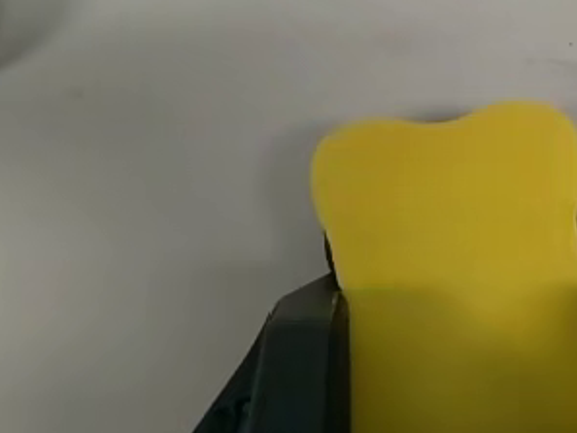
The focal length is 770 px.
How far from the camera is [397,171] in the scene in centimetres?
9.3

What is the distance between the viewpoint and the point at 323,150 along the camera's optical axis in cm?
9.6

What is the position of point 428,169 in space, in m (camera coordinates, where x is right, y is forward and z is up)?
(0.017, 0.092, 0.006)

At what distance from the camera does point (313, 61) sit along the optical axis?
4.30 inches

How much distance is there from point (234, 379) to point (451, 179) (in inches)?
1.42

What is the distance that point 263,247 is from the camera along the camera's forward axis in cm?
10.5

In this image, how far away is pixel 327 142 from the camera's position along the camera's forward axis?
96 millimetres

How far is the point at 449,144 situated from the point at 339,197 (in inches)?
0.60

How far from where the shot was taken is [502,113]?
94 millimetres

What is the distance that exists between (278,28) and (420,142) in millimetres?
30

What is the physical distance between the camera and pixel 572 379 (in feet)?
0.261

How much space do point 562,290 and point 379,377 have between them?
23mm

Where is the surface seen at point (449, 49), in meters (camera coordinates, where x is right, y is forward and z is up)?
(0.023, 0.107, 0.024)

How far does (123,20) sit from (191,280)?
1.53 inches

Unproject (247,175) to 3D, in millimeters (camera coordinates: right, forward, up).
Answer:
(-5, 107, 6)

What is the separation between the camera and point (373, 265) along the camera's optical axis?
8.9 cm

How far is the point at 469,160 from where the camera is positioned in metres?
0.092
